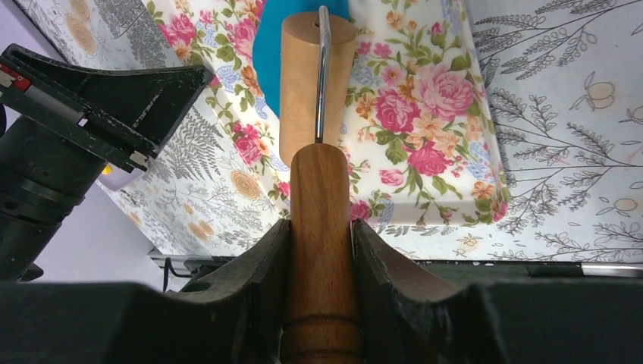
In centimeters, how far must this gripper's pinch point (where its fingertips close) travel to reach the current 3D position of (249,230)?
29.9

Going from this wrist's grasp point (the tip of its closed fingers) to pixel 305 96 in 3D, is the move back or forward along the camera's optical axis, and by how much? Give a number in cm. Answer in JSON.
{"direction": "forward", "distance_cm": 3.4}

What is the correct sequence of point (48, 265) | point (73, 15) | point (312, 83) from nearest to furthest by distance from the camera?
1. point (312, 83)
2. point (73, 15)
3. point (48, 265)

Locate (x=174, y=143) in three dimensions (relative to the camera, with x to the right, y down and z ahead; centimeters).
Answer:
(-18.1, -5.0, 39.2)

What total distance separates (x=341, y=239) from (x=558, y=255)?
0.182m

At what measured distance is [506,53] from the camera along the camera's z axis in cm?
16.3

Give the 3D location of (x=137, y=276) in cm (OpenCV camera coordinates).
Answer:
(-45.1, 21.9, 78.4)

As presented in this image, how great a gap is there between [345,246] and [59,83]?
0.221 meters

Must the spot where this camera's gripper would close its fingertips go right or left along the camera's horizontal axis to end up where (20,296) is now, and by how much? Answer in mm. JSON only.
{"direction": "left", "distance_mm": 30}

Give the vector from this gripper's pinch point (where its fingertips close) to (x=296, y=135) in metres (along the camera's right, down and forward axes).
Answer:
(-0.017, -0.050, 0.055)

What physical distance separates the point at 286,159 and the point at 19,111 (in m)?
0.158

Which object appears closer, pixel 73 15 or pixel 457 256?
pixel 457 256

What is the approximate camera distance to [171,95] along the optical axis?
252 millimetres

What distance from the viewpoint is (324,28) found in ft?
0.525

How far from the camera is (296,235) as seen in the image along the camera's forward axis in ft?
0.408

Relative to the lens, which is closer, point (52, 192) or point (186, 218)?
point (52, 192)

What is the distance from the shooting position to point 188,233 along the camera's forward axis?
55.5 centimetres

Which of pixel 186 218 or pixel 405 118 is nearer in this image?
pixel 405 118

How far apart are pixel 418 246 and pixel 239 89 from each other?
0.202 m

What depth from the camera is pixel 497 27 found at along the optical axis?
0.158 meters

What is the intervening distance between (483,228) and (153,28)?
1.041 ft

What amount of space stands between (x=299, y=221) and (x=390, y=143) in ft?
0.409

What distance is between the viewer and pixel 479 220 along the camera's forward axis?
227 mm

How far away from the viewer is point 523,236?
0.223 m

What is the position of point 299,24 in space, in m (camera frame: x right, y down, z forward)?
(-0.013, -0.082, 0.167)

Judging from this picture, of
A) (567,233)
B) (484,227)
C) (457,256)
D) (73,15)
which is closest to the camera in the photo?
(567,233)

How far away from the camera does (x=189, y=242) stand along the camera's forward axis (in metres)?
0.582
